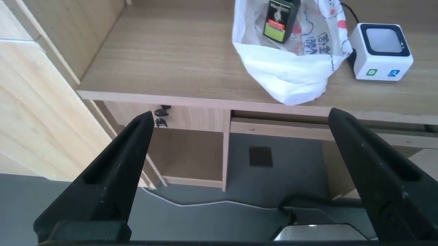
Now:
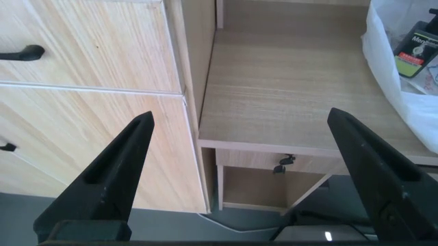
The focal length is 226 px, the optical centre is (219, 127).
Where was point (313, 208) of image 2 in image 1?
[255, 184]
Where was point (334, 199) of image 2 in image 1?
[275, 176]
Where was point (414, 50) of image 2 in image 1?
[275, 16]
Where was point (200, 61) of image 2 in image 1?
[74, 22]
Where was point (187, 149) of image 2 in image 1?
[79, 104]
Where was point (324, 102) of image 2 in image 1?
[197, 62]
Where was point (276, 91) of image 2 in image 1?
[159, 53]
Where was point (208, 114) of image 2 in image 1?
[92, 71]
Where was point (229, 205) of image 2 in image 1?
[172, 180]
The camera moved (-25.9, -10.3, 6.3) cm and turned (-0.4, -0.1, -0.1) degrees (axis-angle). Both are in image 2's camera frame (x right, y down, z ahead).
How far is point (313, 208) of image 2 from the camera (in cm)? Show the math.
Same point in image 1: (255, 184)
Lens distortion: small
Corrected for the turn = (255, 184) rotated by (0.4, 0.1, 0.1) degrees = (255, 182)
Disparity in x = 255 − 313 = -58 px
Pixels from centre = 255 − 219 = 36 px
Depth = (focal length × move right − pixels from centre × move ahead) / disparity = (226 × (-25.9) − 36 × 6.3) / (-58) = (-5853.4 − 226.8) / (-58) = -6080.2 / (-58) = 104.8 cm
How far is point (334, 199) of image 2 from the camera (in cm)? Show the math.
Same point in image 1: (275, 176)
Lens distortion: small
Corrected for the turn = (275, 176) rotated by (0.4, 0.1, 0.1) degrees = (275, 174)
Disparity in x = 275 − 334 = -59 px
Pixels from centre = 275 − 219 = 56 px
Depth = (focal length × move right − pixels from centre × move ahead) / disparity = (226 × (-25.9) − 56 × 6.3) / (-59) = (-5853.4 − 352.8) / (-59) = -6206.2 / (-59) = 105.2 cm
